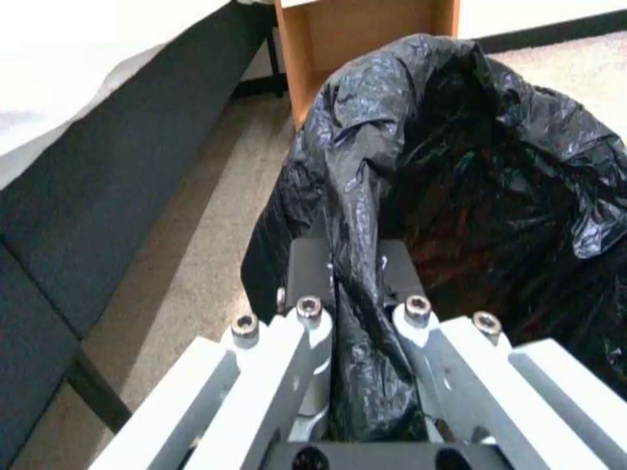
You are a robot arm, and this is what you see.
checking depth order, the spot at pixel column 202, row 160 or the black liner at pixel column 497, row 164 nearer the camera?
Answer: the black liner at pixel column 497, row 164
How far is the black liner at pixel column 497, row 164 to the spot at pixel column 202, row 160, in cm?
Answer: 89.5 centimetres
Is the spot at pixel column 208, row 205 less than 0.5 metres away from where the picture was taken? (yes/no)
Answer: no
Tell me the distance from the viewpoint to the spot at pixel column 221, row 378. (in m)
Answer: 0.086 metres
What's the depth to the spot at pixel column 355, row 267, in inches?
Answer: 4.2 inches
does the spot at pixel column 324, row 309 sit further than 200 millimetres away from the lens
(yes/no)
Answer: no
